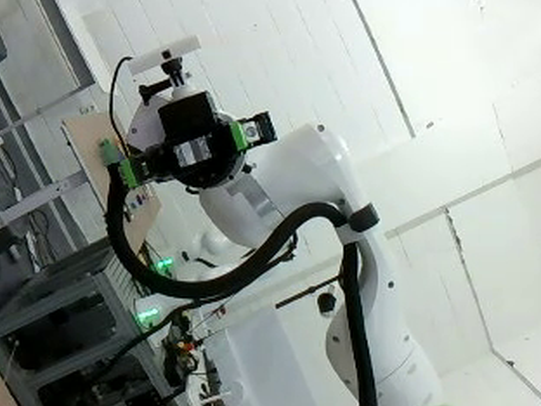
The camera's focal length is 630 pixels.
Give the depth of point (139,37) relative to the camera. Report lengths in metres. roughly 4.094 m
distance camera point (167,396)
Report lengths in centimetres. roughly 259.4 cm
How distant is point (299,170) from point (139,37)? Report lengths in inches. roughly 143.1 in
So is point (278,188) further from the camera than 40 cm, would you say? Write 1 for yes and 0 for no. 1
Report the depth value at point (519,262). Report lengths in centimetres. roughly 436.8 cm
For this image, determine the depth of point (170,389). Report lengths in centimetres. roughly 258.3 cm
